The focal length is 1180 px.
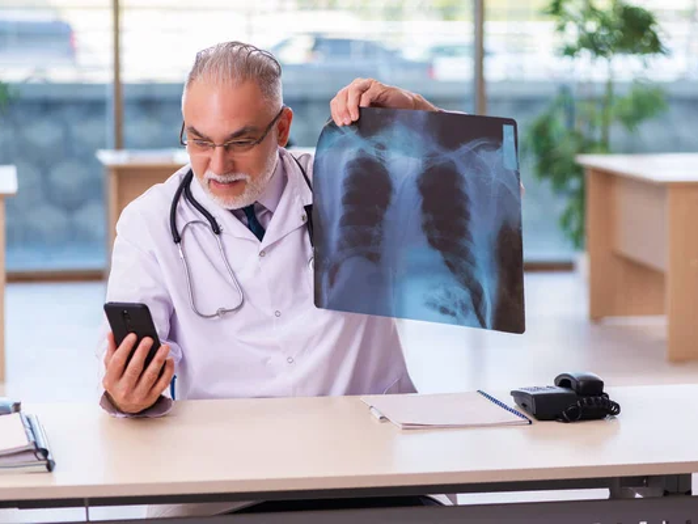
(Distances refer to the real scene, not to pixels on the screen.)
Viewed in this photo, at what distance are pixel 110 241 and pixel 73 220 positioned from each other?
1.01m

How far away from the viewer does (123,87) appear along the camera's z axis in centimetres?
707

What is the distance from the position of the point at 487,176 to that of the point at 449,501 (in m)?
0.60

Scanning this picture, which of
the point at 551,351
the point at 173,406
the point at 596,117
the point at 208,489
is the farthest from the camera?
the point at 596,117

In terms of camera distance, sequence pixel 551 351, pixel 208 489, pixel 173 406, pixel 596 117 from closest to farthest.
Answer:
1. pixel 208 489
2. pixel 173 406
3. pixel 551 351
4. pixel 596 117

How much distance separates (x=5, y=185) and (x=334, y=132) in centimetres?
292

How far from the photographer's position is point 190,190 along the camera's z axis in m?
2.28

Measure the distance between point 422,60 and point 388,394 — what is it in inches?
214

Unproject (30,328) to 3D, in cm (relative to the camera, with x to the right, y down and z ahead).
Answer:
(-157, 33, 579)

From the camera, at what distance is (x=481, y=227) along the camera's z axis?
2.05m

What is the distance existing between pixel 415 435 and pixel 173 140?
18.2ft

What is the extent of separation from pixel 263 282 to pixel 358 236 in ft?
0.67

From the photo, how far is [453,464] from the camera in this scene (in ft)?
5.57

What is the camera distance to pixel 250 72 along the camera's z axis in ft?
7.18

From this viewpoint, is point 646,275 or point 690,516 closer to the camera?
point 690,516

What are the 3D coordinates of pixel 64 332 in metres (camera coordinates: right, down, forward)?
(-1.37, 0.34, 5.67)

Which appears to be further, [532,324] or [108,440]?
[532,324]

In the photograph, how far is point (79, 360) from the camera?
16.6 feet

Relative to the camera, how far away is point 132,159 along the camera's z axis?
5.99m

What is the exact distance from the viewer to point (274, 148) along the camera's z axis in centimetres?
228

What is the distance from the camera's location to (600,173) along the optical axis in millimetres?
5962

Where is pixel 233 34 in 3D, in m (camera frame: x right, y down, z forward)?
(-0.70, -1.38, 7.13)

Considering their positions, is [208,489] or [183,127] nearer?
[208,489]
